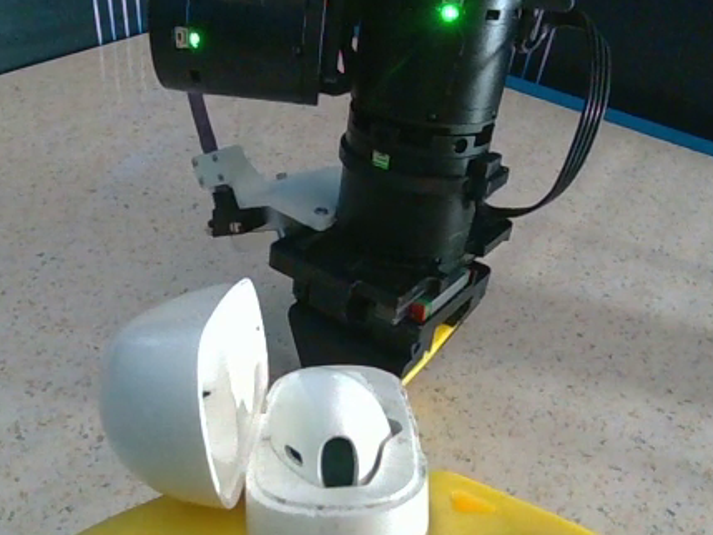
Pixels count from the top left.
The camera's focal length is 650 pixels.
Q: The charging case at column 336, row 512 — depth, in inches?
A: approx. 2.4 inches
Q: Find the real distance, not the image one, between the surface at column 49, row 95 and the charging case at column 336, row 512. (Unit: inches)
A: approx. 23.6 inches
Q: Estimate how far the surface at column 617, row 211 lies from the surface at column 44, row 394 in the physical scene. (Unit: inches)
A: approx. 17.0 inches
Q: Give me the range from the camera to the surface at column 44, row 394. (Unit: inches)
A: approx. 12.2 inches
Q: Which one's nearer, the surface at column 123, row 241 or the surface at column 49, row 95?
A: the surface at column 123, row 241
